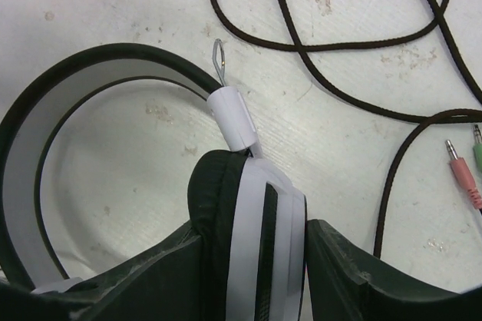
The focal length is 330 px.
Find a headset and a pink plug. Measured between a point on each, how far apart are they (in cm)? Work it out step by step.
Headset: at (246, 205), depth ≈ 12.9 cm
Pink plug: at (461, 172), depth ≈ 21.4 cm
Difference across the image ≈ 13.6 cm
Depth difference = 21.4 - 12.9 = 8.5 cm
Straight-line distance = sqrt(difference across the image^2 + depth difference^2) = sqrt(13.6^2 + 8.5^2) = 16.0 cm
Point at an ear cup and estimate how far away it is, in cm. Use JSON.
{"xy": [212, 188], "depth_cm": 13.2}
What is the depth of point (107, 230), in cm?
22.1
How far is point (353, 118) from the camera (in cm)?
22.3
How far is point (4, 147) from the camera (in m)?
0.175
